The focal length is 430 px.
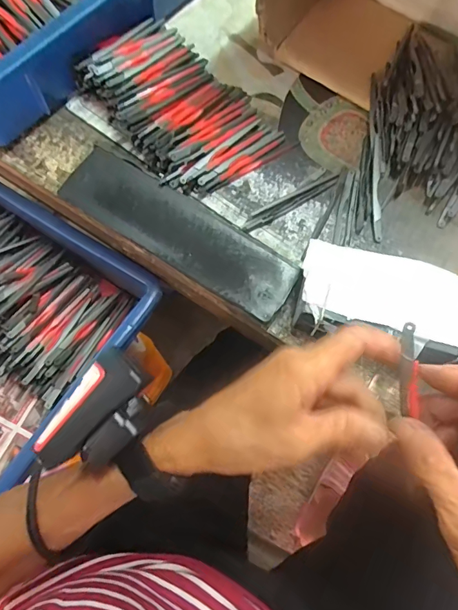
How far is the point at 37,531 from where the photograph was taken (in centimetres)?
24.8

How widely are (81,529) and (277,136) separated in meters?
0.357

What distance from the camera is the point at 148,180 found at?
37.3cm

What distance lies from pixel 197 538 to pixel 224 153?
1.273 ft

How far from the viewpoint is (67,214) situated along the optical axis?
393mm

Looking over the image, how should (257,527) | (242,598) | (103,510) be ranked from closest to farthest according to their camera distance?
(103,510), (242,598), (257,527)

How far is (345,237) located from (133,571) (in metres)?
0.310

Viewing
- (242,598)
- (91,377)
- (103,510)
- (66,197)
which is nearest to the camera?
(91,377)

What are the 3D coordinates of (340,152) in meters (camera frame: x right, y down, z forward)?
(0.105, -0.144, 0.401)

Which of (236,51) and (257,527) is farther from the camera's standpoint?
(257,527)

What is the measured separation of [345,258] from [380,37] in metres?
0.284

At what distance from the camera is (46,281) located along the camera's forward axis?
0.428m

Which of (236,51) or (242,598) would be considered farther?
(236,51)

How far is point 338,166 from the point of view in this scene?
0.394 meters

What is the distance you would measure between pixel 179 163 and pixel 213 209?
0.158 ft

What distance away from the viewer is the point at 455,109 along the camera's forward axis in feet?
1.228

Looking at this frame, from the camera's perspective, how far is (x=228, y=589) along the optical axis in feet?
1.066

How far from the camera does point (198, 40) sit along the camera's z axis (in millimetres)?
431

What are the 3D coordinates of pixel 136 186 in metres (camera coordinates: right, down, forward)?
(-0.080, -0.103, 0.369)

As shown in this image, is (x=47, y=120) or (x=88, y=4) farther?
(x=47, y=120)

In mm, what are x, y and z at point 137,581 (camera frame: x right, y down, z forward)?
(-64, 193, 297)

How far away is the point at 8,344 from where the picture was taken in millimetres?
401

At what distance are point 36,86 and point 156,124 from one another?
0.103 metres
